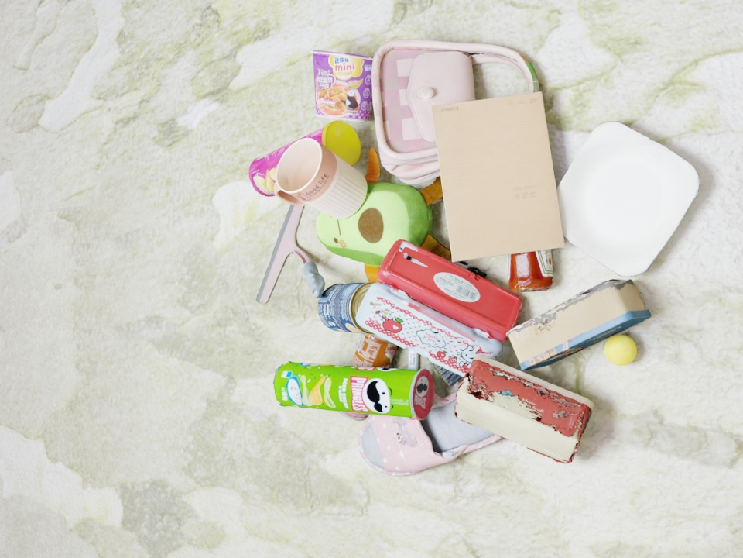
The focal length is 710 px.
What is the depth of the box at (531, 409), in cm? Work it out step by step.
Edge pixels: (462, 382), (582, 434)
Real size parallel to the image plane ≈ 17.0 cm
Size in pixels = √((582 - 462)² + (434 - 382)²) = 131 px
Distance = focal length · real size / size in pixels = 710 · 17.0 / 131 = 92.1 cm
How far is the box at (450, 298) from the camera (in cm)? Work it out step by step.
Edge pixels: (385, 257), (516, 322)
Real size parallel to the image plane ≈ 20.1 cm
Size in pixels = √((516 - 385)² + (322 - 257)²) = 146 px
Distance = focal length · real size / size in pixels = 710 · 20.1 / 146 = 97.7 cm
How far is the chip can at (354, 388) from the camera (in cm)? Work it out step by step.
Edge pixels: (273, 385), (434, 395)
Real size parallel to the image plane ≈ 23.6 cm
Size in pixels = √((434 - 273)² + (395 - 385)²) = 161 px
Distance = focal length · real size / size in pixels = 710 · 23.6 / 161 = 104.1 cm
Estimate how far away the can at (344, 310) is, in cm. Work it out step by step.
Edge pixels: (323, 323), (371, 284)
Real size parallel to the image plane ≈ 9.2 cm
Size in pixels = √((371 - 323)² + (323 - 284)²) = 62 px
Distance = focal length · real size / size in pixels = 710 · 9.2 / 62 = 105.4 cm
